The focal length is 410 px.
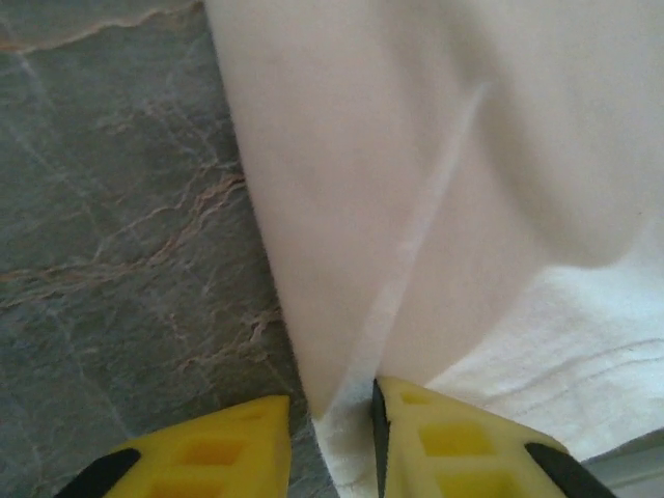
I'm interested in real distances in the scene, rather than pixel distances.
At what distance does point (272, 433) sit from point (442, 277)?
55 mm

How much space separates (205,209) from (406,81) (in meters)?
0.052

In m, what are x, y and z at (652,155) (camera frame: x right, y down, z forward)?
(0.089, -0.026, 0.111)

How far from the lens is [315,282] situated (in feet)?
0.303

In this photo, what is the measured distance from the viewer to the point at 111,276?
0.269ft

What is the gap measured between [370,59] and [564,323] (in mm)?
85

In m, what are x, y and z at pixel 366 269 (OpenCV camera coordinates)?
(0.009, 0.004, 0.095)

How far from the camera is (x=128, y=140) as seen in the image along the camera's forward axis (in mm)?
77

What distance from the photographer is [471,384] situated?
4.25 inches

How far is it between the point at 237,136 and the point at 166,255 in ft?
0.093

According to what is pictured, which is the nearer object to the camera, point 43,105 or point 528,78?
point 43,105

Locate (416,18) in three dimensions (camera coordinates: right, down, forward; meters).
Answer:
(0.020, -0.050, 0.088)

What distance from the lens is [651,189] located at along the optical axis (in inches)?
4.43

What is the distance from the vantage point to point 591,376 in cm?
11.6

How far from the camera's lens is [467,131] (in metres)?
0.097

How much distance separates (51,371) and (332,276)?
0.203 feet

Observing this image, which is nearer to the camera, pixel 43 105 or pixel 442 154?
pixel 43 105

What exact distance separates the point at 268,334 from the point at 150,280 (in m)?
0.028

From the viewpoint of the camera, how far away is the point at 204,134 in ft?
0.265

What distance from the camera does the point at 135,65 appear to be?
7.5 cm
